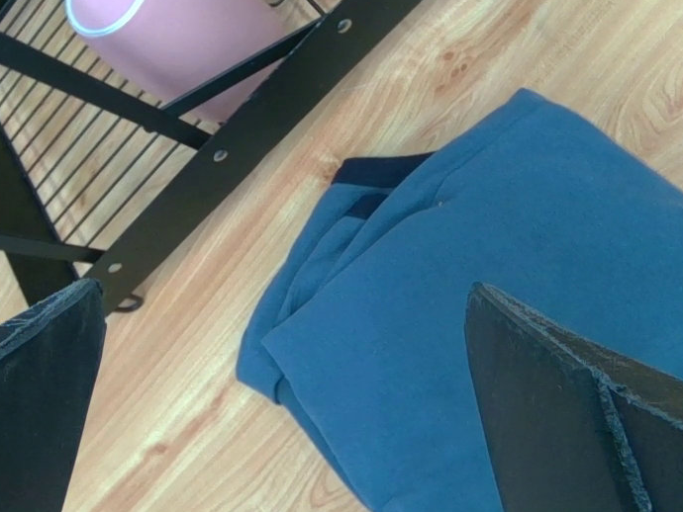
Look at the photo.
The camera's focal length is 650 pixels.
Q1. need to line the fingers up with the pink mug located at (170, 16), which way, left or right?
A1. left

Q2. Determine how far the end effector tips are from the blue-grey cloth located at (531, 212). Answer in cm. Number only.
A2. 18

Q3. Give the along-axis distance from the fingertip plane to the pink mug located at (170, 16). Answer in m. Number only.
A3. 0.19

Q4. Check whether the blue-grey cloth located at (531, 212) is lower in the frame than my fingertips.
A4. no

